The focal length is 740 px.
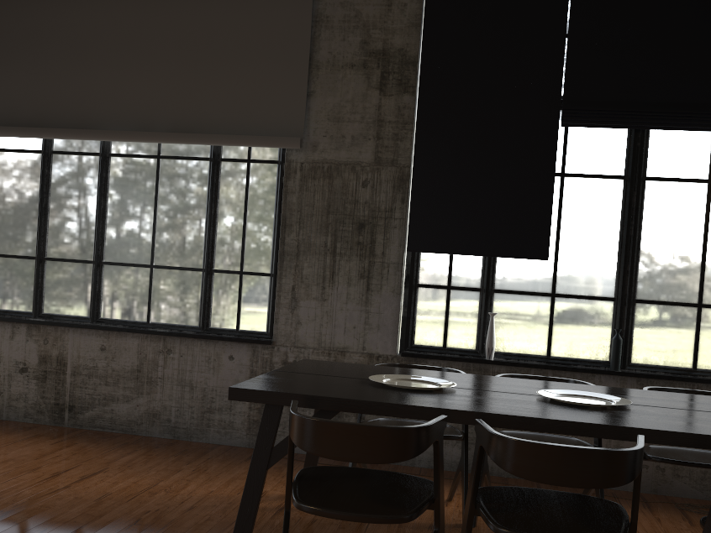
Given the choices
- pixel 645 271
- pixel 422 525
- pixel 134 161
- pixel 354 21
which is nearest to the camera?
pixel 422 525

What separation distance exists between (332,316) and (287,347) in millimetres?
512

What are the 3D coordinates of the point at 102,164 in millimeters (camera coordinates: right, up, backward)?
(-2408, 967, -7153)

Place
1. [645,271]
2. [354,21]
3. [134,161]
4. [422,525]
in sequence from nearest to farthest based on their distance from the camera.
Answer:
[422,525] < [645,271] < [354,21] < [134,161]

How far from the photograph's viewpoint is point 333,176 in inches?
263

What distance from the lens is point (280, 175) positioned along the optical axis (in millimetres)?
6842

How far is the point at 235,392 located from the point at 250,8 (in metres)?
4.21

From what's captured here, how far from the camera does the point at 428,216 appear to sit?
258 inches

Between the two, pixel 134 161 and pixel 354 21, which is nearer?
pixel 354 21

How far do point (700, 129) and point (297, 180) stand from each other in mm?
3411

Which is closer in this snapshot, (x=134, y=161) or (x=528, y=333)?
(x=528, y=333)

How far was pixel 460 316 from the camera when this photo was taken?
6.55 m

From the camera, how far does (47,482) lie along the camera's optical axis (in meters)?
5.27

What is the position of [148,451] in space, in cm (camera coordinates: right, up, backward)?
(-179, -160, -637)

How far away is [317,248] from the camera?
6.69 metres

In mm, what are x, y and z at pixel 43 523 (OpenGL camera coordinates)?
(-1888, -1555, -4436)

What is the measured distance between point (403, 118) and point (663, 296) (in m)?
2.68

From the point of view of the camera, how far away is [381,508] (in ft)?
11.0

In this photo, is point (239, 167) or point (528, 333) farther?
point (239, 167)

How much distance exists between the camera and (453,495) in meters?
5.45

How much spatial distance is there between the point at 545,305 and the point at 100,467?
3.90m

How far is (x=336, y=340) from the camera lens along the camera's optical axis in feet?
21.8

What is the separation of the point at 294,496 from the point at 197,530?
1395mm
